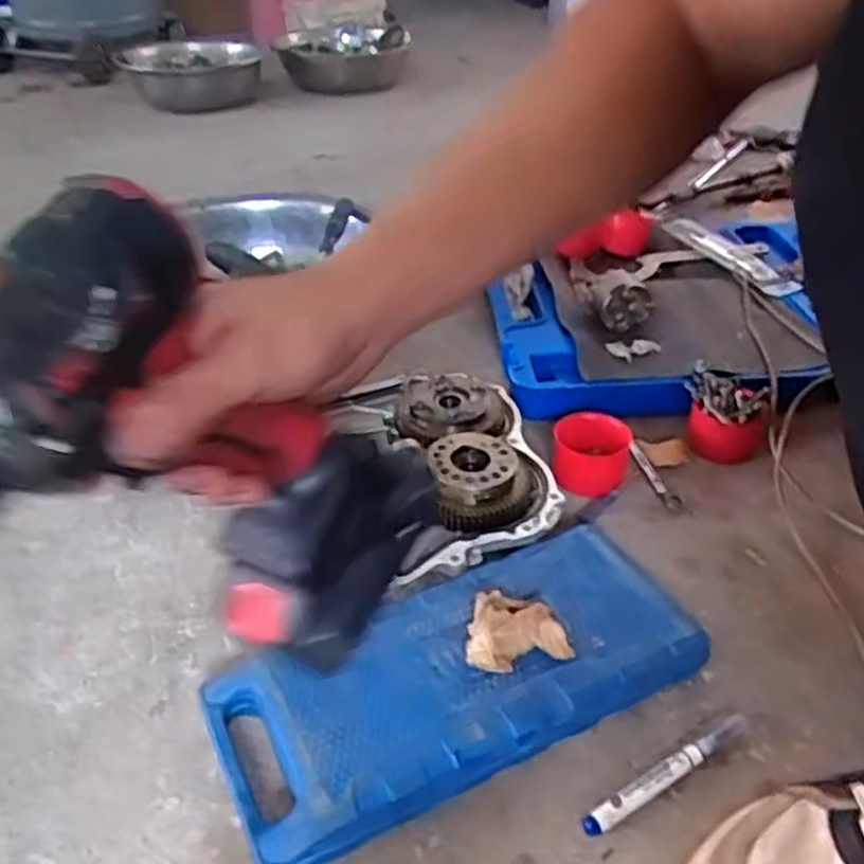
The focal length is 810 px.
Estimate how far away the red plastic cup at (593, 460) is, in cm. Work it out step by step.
Edges: (593, 411), (593, 498)
Real size across the view: about 7.7 cm
Size in the image = 498 - 411 = 87 px
Depth = focal length * real size / size in the image = 810 * 7.7 / 87 = 71.7 cm
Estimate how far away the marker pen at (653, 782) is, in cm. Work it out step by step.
Edges: (584, 832), (744, 718)
Real size across the view: about 11.9 cm
Size in the image = sqrt((744 - 584)^2 + (832 - 718)^2) = 196 px
Depth = focal length * real size / size in the image = 810 * 11.9 / 196 = 49.2 cm
